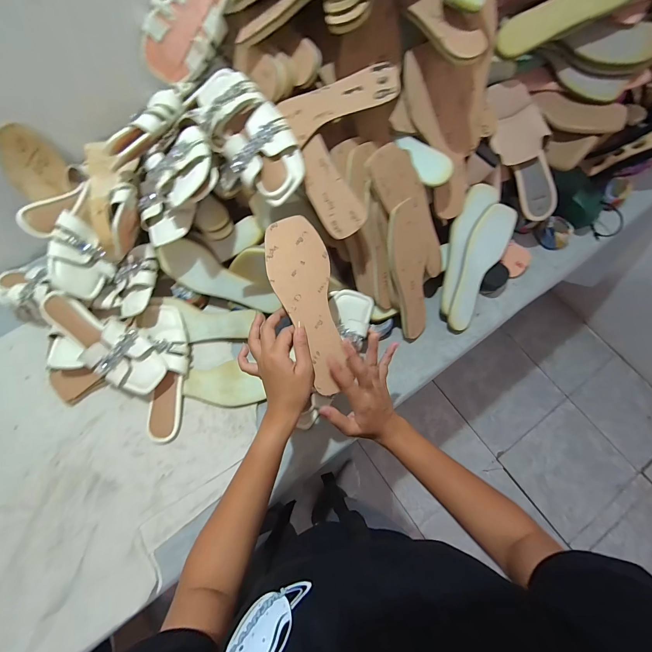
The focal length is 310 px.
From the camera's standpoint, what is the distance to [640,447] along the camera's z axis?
1184mm

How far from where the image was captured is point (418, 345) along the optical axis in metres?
0.577

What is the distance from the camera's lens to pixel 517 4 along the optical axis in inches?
19.05

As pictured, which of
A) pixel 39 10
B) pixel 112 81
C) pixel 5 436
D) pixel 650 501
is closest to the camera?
pixel 39 10

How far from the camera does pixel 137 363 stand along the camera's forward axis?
51.9 cm

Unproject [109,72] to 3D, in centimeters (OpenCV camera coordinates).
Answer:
(-33.7, -39.4, 47.8)

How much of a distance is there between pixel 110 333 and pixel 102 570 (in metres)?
0.359

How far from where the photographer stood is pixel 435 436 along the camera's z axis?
1.238 metres

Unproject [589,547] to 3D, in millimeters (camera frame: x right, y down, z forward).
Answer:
(940, 790, 1095)

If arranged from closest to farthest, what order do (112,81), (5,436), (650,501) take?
(112,81) < (5,436) < (650,501)

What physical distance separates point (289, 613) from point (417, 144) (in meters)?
0.575

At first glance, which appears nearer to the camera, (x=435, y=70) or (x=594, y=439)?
(x=435, y=70)

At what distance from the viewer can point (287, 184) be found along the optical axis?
0.417 metres

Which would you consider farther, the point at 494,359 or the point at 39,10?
the point at 494,359

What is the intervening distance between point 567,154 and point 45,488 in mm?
1040

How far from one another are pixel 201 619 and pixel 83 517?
0.357 m

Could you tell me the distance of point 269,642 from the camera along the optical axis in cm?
17.7

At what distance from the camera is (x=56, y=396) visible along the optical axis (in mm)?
561

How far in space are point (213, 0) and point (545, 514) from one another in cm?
165.3

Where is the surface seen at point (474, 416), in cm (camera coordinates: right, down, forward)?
(60.2, 36.9, 124.7)

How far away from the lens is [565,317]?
1321mm

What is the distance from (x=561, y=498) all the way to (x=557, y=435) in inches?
8.94

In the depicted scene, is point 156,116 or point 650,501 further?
point 650,501
